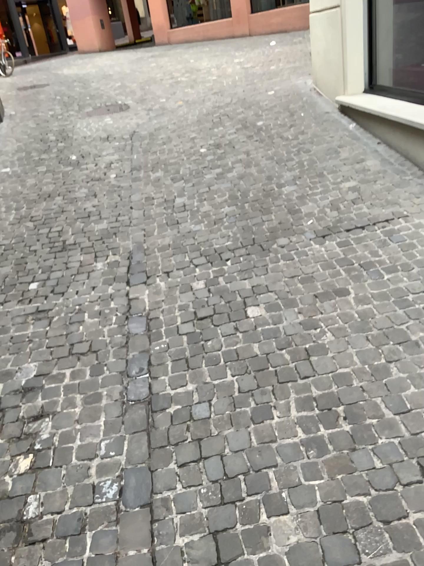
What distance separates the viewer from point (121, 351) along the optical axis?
2.54 metres

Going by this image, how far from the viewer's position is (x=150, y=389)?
2.27 meters

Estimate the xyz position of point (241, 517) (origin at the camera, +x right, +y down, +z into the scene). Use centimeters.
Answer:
(10, 83, 164)

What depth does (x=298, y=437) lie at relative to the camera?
1877 mm

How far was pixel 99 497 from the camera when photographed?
179 cm

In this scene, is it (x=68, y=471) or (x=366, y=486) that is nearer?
(x=366, y=486)

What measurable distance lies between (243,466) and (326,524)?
1.22 ft

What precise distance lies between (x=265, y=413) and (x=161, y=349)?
72 centimetres

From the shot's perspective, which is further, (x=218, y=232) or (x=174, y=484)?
(x=218, y=232)

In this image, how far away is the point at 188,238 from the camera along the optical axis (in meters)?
3.56

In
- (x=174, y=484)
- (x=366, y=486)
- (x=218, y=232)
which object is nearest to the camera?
(x=366, y=486)

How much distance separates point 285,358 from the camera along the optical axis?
2277mm

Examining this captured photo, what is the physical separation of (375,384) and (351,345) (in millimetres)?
273

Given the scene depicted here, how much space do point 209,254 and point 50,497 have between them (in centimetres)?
188

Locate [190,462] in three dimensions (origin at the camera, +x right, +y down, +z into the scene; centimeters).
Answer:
(-8, 73, 188)

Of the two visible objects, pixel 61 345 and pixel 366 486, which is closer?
pixel 366 486

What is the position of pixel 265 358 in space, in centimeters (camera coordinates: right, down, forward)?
(26, 40, 231)

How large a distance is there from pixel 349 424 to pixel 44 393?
144cm

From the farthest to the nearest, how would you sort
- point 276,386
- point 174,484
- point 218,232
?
point 218,232, point 276,386, point 174,484

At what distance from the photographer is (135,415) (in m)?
2.13

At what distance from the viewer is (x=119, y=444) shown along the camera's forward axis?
201 cm

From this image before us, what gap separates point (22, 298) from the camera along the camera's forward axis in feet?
10.3

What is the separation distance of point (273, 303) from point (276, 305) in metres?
0.02
